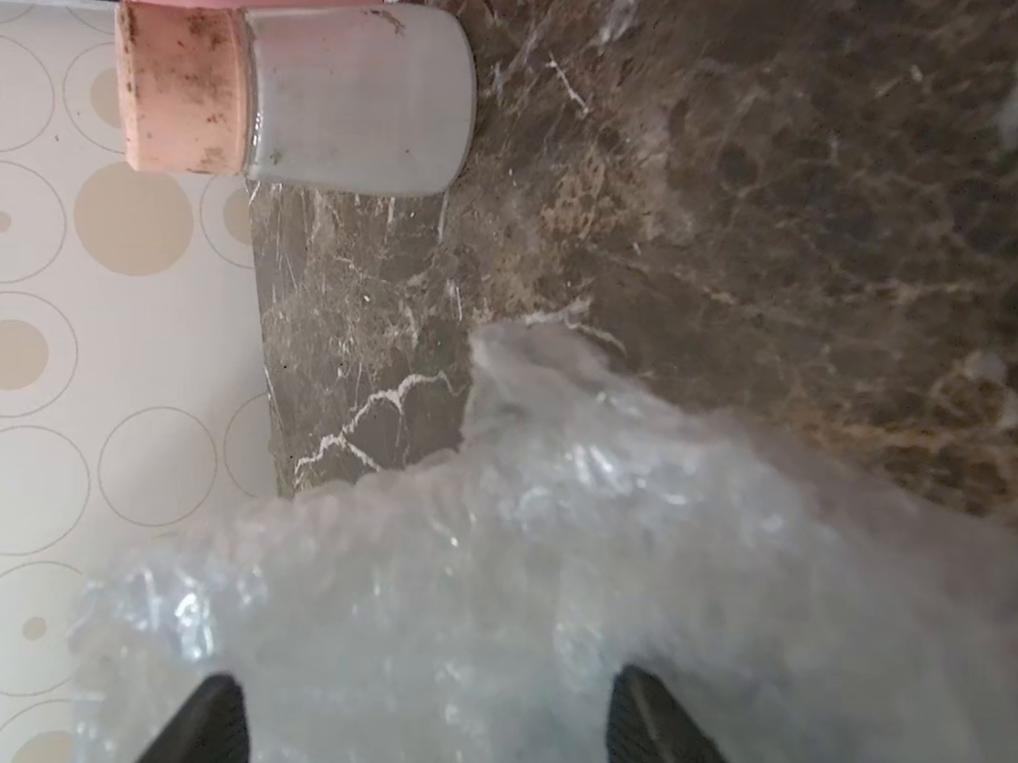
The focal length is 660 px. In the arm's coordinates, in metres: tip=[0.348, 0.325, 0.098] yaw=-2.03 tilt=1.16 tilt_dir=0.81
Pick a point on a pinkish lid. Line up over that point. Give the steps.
Pinkish lid: at (183, 90)
Going straight down, the gripper lands at: (829, 573)
Offset right in the picture ≈ -0.140 m
Offset up in the picture ≈ 0.095 m
Picture right, in the arm's axes = (cos(yaw), sin(yaw)) = (cos(-2.03), sin(-2.03)) = (-0.443, -0.896)
Picture up, in the arm's axes = (-sin(yaw), cos(yaw)) = (0.896, -0.443)
Move = offset right × picture right + offset up × picture up = -0.140 × (-0.443, -0.896) + 0.095 × (0.896, -0.443) = (0.147, 0.083) m
New position = tip + move = (0.348, 0.325) + (0.147, 0.083) = (0.495, 0.408) m
Length of the move = √(0.147² + 0.083²) = 0.169 m
Already lined up (within 0.02 m)? 0.169 ≥ 0.02, so no
